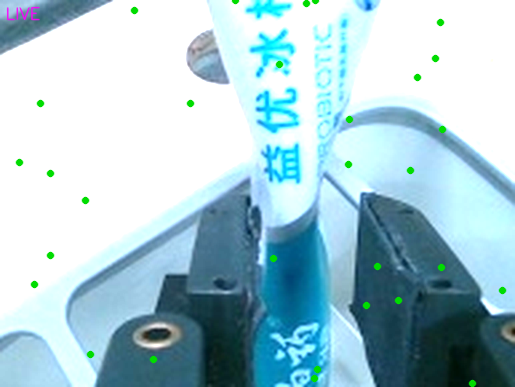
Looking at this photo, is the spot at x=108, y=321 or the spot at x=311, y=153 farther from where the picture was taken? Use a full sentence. Of the spot at x=108, y=321 and the spot at x=311, y=153, the one farther from the camera is the spot at x=108, y=321.
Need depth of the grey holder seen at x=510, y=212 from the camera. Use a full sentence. The image puts the grey holder seen at x=510, y=212 at a depth of 14.9cm.
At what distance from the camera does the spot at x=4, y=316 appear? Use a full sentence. The spot at x=4, y=316 is at a depth of 12.8cm.
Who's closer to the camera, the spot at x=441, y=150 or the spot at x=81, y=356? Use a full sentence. Looking at the spot at x=441, y=150 and the spot at x=81, y=356, what sits nearer the lens is the spot at x=81, y=356.
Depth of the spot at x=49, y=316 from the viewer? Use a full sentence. The range from the camera to the spot at x=49, y=316 is 12.9cm.
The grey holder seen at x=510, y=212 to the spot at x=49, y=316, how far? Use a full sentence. In the real scene, the grey holder seen at x=510, y=212 and the spot at x=49, y=316 are separated by 11.6cm, point to point.
